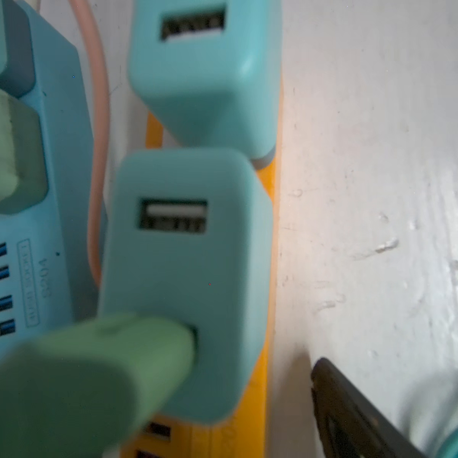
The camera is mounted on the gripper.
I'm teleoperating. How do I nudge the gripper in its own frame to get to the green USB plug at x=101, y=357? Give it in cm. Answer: 1.4 left; 6.0 up; 4.1 back
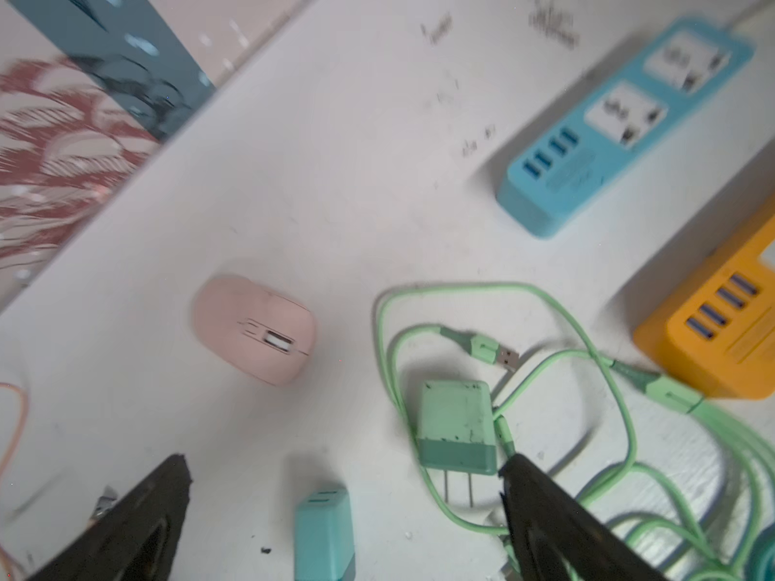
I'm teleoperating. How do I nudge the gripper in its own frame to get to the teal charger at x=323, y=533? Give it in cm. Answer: 1.1 left; 10.6 down; 3.9 forward
